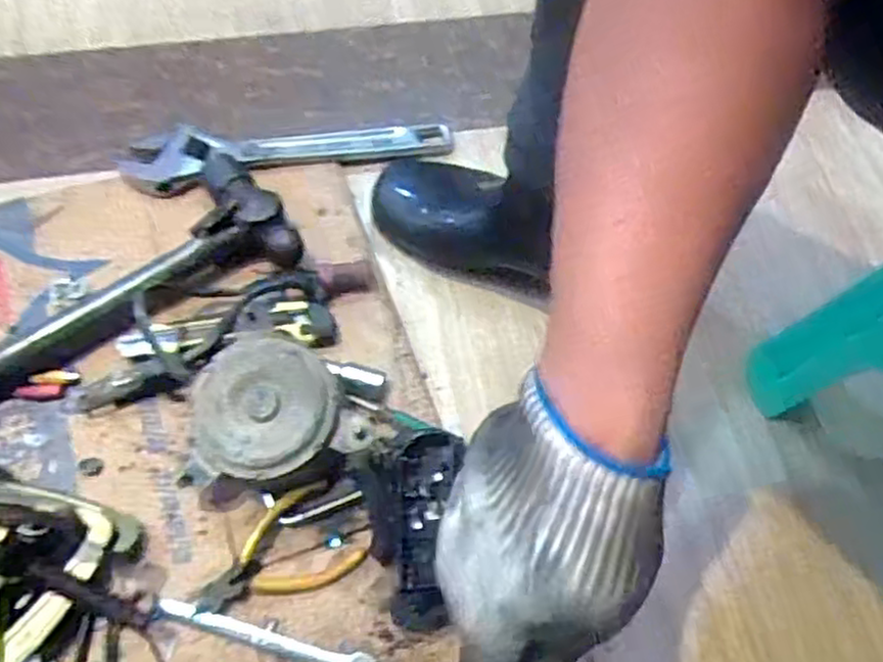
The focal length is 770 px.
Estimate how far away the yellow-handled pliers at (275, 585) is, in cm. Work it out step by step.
Edge pixels: (194, 602), (368, 546)
Physical size across the line of sight: about 12.4 cm
Size in pixels = sqrt((368 - 194)^2 + (602 - 546)^2) = 183 px
Distance = focal length * physical size / size in pixels = 770 * 12.4 / 183 = 52.2 cm
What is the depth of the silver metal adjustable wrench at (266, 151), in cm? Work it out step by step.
Edge pixels: (118, 162), (449, 130)
Physical size across the line of sight: about 29.9 cm
Size in pixels = sqrt((449 - 118)^2 + (162 - 130)^2) = 333 px
Distance = focal length * physical size / size in pixels = 770 * 29.9 / 333 = 69.1 cm
